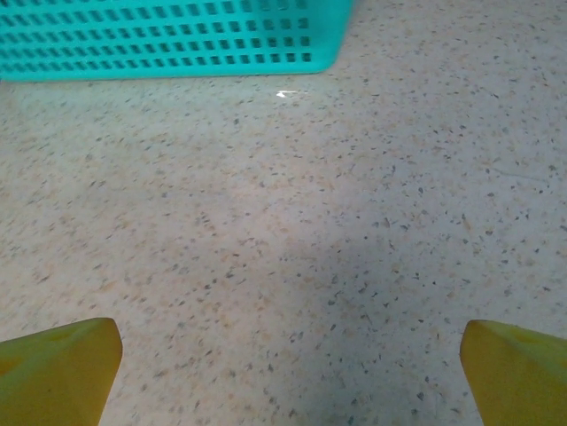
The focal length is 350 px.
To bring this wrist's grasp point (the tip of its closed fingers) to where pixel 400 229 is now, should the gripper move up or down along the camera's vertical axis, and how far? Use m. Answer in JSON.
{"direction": "up", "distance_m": 0.025}

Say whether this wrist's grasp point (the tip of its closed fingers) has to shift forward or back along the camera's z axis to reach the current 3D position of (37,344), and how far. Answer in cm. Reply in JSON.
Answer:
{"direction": "back", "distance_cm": 1.8}

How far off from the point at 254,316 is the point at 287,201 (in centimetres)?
6.6

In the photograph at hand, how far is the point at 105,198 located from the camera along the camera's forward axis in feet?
0.702

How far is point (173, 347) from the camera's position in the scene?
162mm

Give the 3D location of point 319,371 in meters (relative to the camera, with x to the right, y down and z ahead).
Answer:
(0.016, 0.069, 0.149)

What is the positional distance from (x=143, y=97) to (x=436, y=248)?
0.757 ft

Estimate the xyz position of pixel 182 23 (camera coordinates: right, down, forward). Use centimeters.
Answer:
(-6.2, -11.7, 21.2)

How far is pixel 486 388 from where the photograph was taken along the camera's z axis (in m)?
0.082

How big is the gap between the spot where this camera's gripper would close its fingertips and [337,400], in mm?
69

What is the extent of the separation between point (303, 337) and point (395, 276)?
5.3 cm

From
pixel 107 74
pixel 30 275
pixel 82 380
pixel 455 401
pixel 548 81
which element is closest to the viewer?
pixel 82 380

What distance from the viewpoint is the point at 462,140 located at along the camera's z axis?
205mm

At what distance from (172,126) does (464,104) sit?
0.196 m

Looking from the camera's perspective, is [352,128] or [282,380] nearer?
[282,380]

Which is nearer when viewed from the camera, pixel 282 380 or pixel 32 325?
pixel 282 380

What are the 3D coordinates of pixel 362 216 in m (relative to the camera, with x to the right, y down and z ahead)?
(0.043, 0.002, 0.187)

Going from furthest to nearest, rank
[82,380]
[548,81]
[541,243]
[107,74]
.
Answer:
[107,74] > [548,81] > [541,243] > [82,380]

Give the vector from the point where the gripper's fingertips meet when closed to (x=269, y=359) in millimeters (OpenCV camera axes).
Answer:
(-7, 32, 61)

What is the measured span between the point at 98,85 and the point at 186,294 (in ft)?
0.666

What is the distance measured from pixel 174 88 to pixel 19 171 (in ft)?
0.403

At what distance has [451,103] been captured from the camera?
8.74 inches

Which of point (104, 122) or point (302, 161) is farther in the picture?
point (104, 122)

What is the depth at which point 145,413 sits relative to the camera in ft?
0.487

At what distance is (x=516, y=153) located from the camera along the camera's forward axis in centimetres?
19.6

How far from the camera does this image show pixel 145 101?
0.849 ft

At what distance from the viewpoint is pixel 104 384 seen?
3.44 inches
